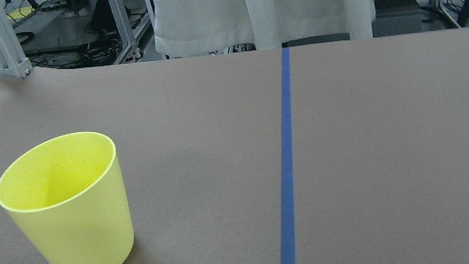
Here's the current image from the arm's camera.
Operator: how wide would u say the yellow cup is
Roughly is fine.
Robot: 7 cm.
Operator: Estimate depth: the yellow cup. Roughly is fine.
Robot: 33 cm.
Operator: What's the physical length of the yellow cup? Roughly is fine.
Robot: 10 cm.
